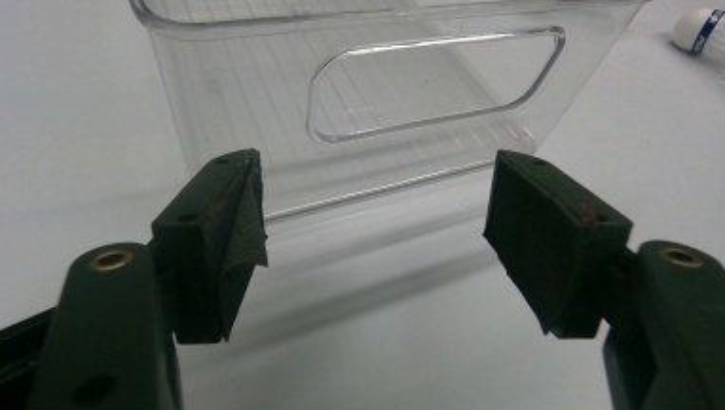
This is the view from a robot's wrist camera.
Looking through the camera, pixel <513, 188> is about 10 cm away.
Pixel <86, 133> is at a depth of 16 cm.
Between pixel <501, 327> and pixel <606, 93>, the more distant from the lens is pixel <606, 93>.
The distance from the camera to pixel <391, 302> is 14 cm.
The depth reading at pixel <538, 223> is 9 cm.
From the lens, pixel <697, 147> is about 23 cm away.
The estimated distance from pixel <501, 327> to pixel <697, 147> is 17 cm.
